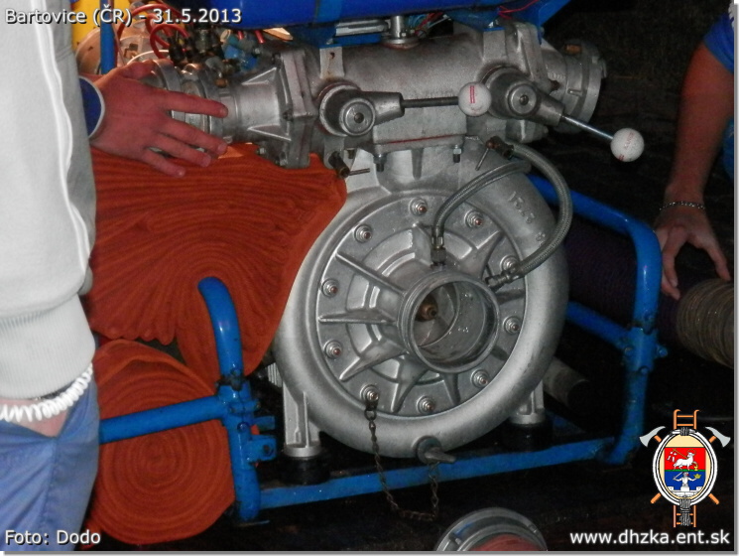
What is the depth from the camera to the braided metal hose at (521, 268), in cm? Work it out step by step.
Edges: (522, 144), (434, 265)
Actual size across the line of sight: about 19.7 cm
Size in pixels = sqrt((522 - 434)^2 + (265 - 144)^2) = 150 px
Focal length: about 3610 px
Distance = focal length * actual size / size in pixels = 3610 * 19.7 / 150 = 474.1 cm
